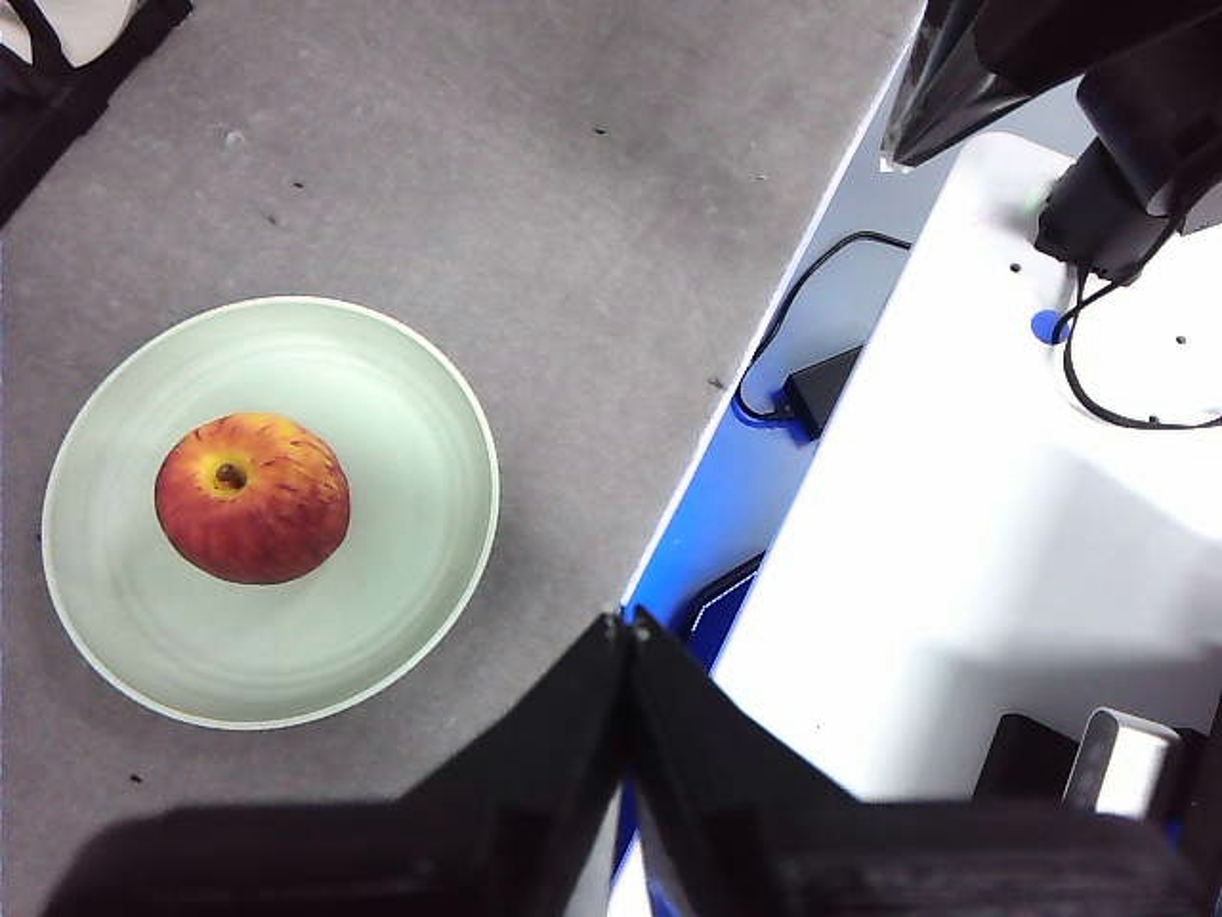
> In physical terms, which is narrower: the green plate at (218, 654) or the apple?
The apple
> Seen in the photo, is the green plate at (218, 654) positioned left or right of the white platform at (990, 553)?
Left
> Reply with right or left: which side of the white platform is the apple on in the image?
Left
